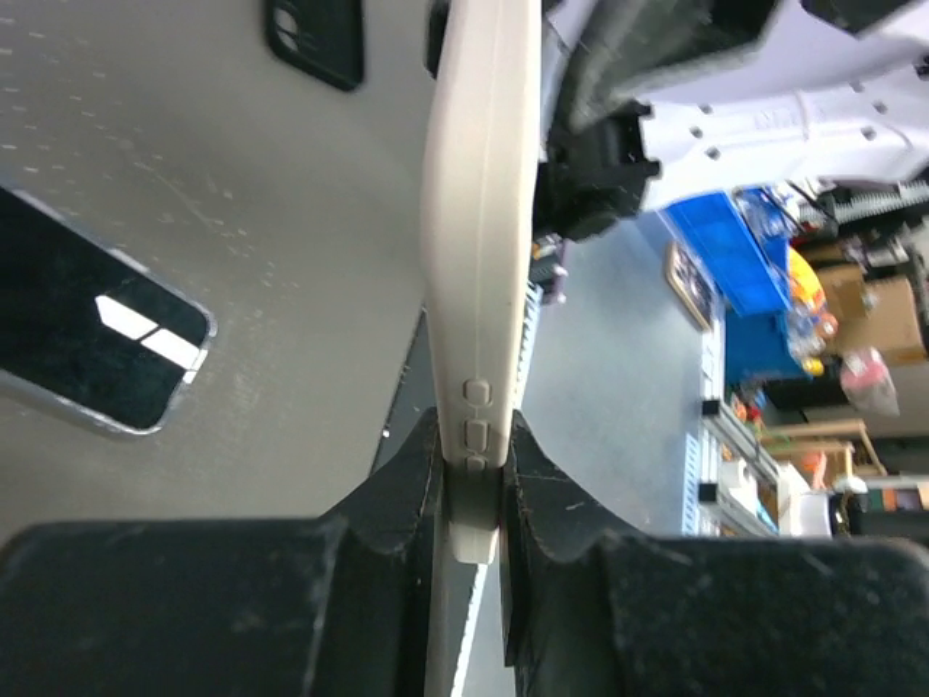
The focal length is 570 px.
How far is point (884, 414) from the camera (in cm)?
371.0
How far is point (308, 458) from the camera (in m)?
0.341
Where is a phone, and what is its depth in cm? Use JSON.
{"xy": [102, 341], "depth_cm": 26.0}
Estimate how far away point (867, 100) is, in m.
0.387
